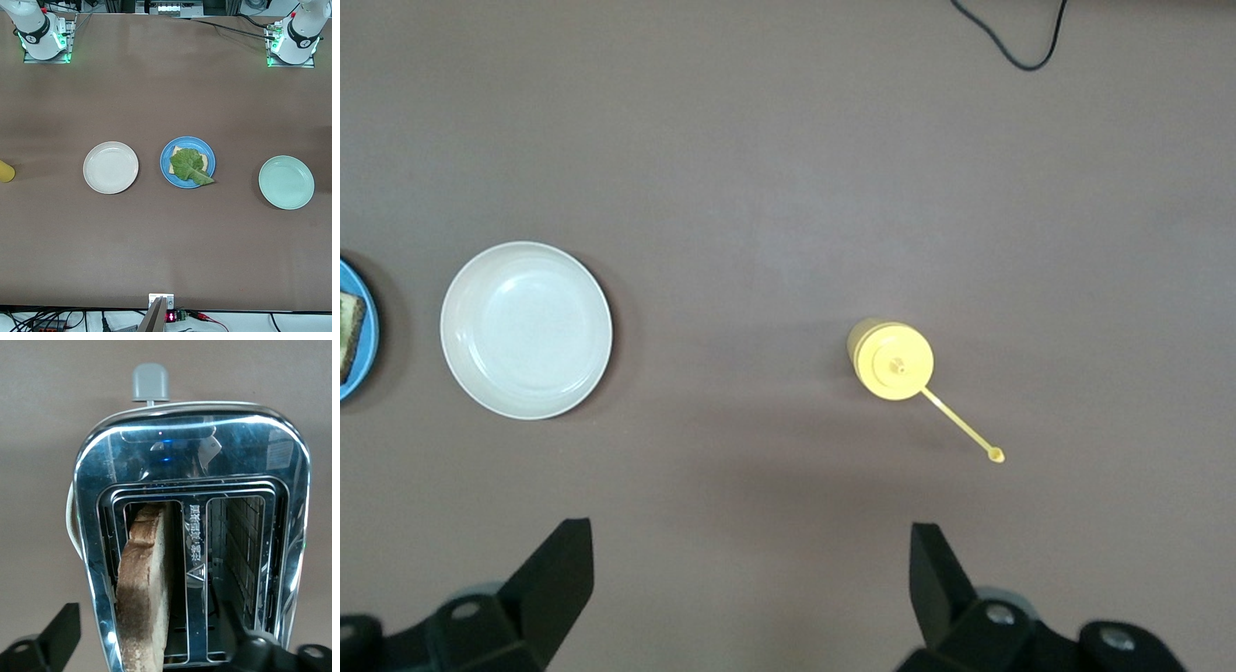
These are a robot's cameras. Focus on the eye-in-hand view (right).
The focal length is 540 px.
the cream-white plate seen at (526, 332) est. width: 20 centimetres
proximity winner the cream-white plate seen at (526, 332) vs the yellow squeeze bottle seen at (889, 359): The yellow squeeze bottle
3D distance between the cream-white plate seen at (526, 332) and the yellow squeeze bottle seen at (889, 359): 42 centimetres
